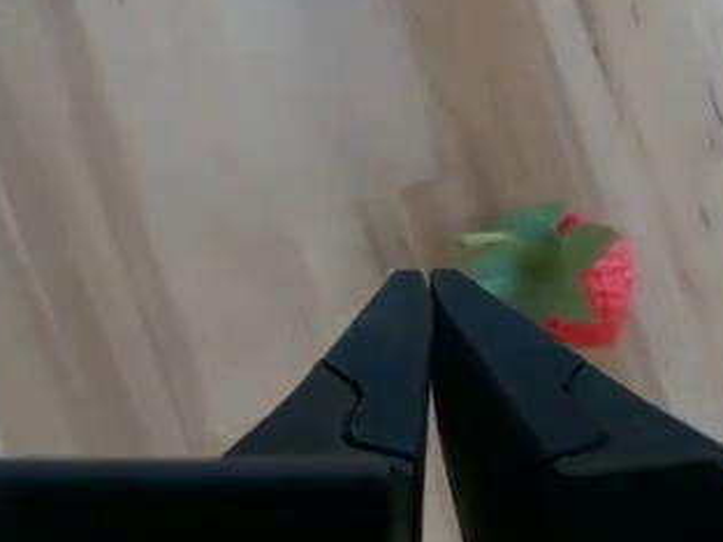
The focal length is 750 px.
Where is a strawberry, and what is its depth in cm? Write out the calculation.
Pixel: (552, 260)
Endpoints: (501, 224), (626, 313)
Size in the image = √((626 - 501)² + (313 - 224)²) = 153 px
Real size ≈ 3.8 cm
Depth = focal length · real size / size in the image = 750 · 3.8 / 153 = 18.6 cm
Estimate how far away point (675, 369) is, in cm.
19.2
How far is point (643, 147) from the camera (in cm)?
19.4
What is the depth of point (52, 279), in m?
0.190
